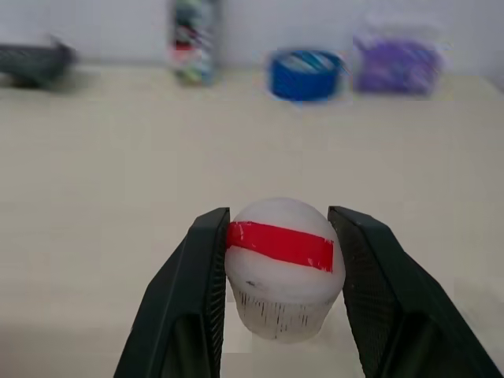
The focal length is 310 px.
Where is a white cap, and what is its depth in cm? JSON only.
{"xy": [284, 264], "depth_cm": 7.4}
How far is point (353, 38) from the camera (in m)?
0.53
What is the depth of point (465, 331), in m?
0.06
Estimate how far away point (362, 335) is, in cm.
7.3
